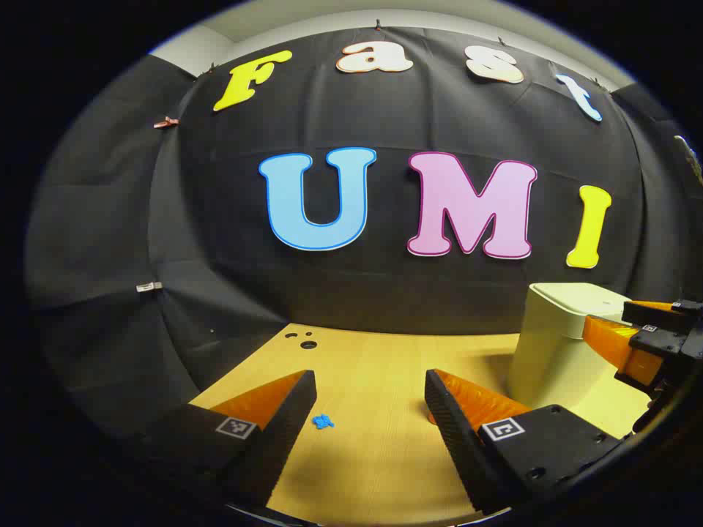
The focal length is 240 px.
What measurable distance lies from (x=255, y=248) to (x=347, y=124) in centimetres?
49.2

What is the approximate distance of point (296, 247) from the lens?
0.66 m

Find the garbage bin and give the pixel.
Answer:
[562, 344]

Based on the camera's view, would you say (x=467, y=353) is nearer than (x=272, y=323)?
Yes

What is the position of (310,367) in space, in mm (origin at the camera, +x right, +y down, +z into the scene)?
(-117, 318, 576)

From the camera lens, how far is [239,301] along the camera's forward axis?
77.5 cm

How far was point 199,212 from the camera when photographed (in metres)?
0.68

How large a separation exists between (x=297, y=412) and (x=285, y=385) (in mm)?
21

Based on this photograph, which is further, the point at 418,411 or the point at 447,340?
the point at 447,340

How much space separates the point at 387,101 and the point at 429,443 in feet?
2.97

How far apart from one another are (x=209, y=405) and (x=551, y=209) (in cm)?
102.2

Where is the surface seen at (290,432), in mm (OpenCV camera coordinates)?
(-35, 103, 92)

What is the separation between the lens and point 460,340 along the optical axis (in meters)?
0.68

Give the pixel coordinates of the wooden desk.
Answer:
[376,453]

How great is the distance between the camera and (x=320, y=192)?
1.976ft

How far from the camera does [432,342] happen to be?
685mm

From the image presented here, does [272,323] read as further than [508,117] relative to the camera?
Yes

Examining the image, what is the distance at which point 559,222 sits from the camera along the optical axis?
0.44 m

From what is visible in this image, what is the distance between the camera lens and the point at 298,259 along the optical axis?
0.68 m
